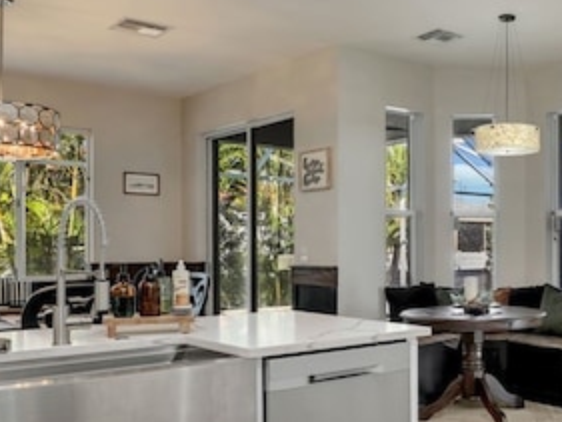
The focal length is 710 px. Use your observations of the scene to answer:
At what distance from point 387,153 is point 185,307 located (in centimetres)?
360

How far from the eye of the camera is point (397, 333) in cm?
258

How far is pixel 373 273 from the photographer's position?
580cm

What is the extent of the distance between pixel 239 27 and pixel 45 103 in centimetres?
273

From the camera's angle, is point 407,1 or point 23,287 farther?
point 23,287

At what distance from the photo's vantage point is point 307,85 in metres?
6.01

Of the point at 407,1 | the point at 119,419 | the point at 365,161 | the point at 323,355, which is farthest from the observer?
the point at 365,161

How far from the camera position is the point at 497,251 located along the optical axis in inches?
239

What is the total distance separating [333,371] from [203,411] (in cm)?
49

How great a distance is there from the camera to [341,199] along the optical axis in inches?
222

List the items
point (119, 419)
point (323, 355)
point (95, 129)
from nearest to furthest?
point (119, 419) → point (323, 355) → point (95, 129)

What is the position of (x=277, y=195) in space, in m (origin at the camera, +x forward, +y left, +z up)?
(6.75, 0.02, 0.15)

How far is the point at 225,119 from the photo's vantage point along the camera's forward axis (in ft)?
23.5

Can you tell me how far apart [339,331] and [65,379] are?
0.98m

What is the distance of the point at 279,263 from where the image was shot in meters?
6.69

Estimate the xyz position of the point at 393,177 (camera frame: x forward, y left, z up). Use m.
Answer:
(6.19, -1.00, 0.30)

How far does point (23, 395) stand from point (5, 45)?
4.69 metres

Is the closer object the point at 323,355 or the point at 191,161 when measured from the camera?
the point at 323,355

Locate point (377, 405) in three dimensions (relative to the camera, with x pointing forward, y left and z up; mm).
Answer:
(2524, -349, -700)

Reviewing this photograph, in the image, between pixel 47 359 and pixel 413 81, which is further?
pixel 413 81

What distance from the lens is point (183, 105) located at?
794 cm

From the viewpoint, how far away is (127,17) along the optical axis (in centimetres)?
510

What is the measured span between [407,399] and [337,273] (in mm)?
3014
